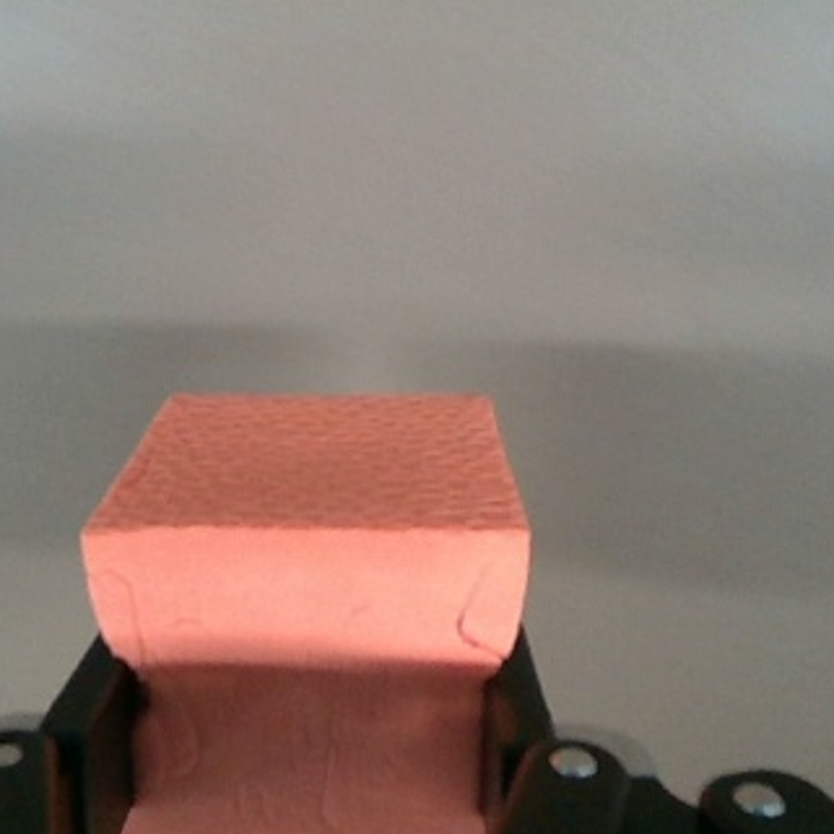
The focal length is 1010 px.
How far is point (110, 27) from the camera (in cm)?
27.0
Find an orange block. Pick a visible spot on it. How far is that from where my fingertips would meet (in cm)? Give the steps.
Where the fingertips would meet: at (313, 708), depth ≈ 16.4 cm
Orange block: at (307, 562), depth ≈ 13.4 cm
Forward = object depth - fingertip depth = 13.4 - 16.4 = -3.0 cm
Right of the fingertips ≈ 0.1 cm
Down from the fingertips ≈ -3.1 cm
Distance = sqrt(forward^2 + right^2 + down^2) = sqrt((-3.0)^2 + 0.1^2 + (-3.1)^2) = 4.3 cm
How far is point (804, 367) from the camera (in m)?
0.278
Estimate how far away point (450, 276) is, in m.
0.278
